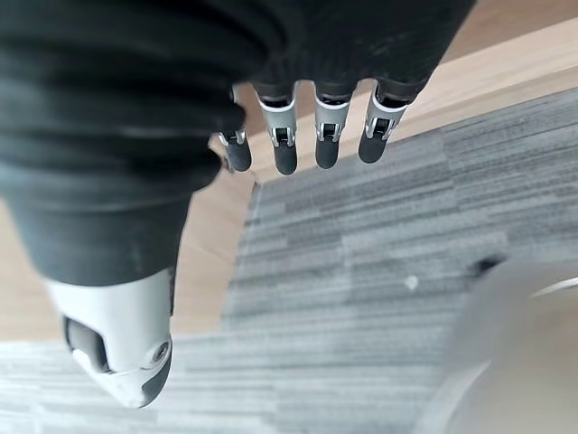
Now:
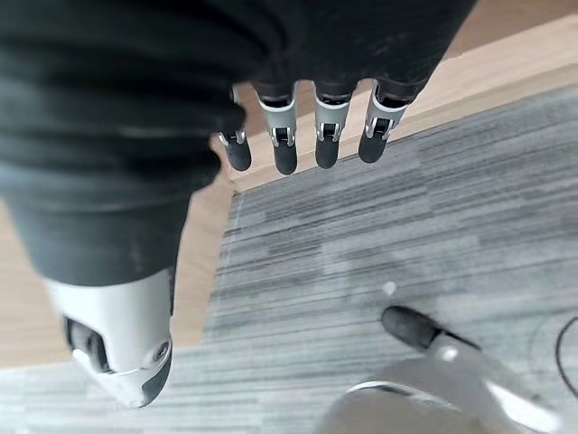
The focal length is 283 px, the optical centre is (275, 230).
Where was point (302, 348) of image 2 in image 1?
[319, 339]
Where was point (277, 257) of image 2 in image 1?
[297, 248]
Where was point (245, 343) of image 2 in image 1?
[261, 331]
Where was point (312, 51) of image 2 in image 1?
on the gripper
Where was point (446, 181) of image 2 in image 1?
[474, 175]
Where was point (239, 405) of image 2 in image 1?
[255, 392]
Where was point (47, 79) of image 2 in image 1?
on the gripper
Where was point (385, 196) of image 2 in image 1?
[409, 190]
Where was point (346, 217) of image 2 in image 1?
[368, 210]
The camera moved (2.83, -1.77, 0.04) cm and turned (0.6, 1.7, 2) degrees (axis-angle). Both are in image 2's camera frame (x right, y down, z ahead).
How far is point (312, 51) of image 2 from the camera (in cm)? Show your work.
Match in image 1: it moves with the camera, so can't triangulate
Depth ~ 6.2 cm
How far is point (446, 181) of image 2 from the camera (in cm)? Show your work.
Match in image 1: (474, 175)
Lens distortion: small
Without the rotation = (474, 175) rotated by (-0.6, -1.7, -2) degrees = (459, 173)
Shift in x = 459 - 446 = 13 px
Pixels from centre = 459 - 275 = 184 px
Depth = (focal length * move right - pixels from centre * move ahead) / shift = (283 * 2.83 - 184 * 0.04) / 13 = (800.89 - 7.36) / 13 = 793.53 / 13 = 61.0 cm
